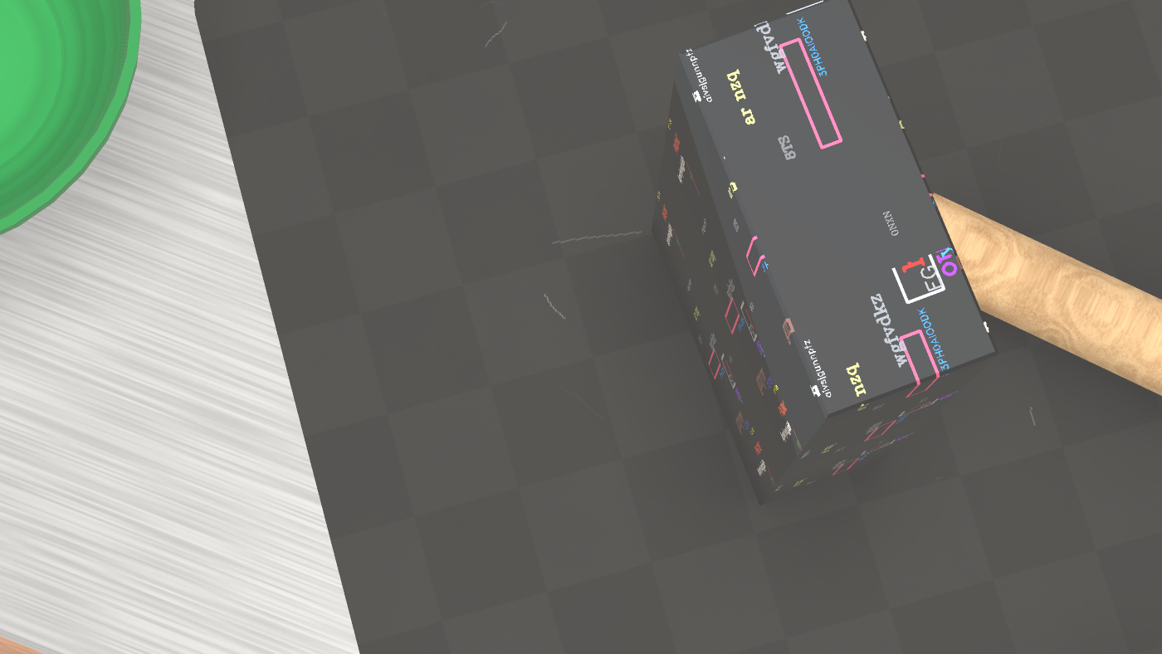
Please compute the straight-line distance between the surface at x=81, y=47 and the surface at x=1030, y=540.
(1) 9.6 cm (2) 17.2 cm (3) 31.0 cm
3
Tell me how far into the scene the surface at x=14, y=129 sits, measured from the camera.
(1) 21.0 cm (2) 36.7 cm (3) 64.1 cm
3
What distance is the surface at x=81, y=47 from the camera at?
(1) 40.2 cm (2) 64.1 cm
2
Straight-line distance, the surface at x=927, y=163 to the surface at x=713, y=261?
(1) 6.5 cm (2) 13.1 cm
2
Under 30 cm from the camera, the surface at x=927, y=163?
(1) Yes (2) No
2
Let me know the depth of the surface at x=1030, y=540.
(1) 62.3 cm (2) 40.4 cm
1
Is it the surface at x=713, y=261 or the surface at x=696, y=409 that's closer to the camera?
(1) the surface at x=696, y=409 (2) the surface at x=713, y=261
2
